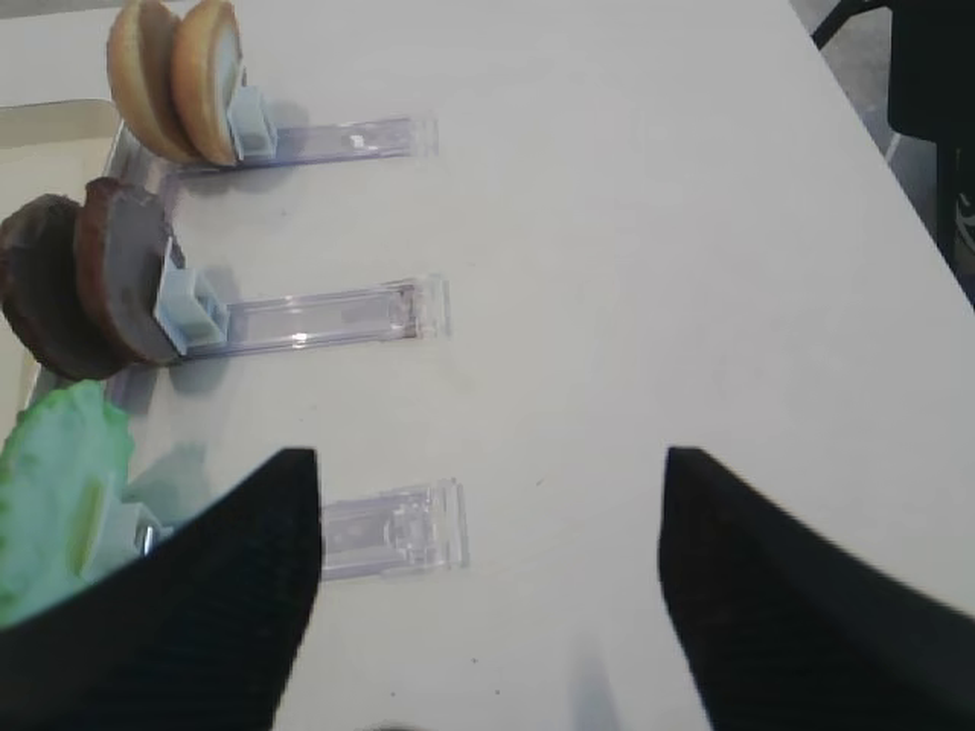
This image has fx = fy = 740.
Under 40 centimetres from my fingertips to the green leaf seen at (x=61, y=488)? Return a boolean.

true

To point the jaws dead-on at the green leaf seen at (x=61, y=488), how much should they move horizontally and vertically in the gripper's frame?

left 15.4 centimetres; down 8.0 centimetres

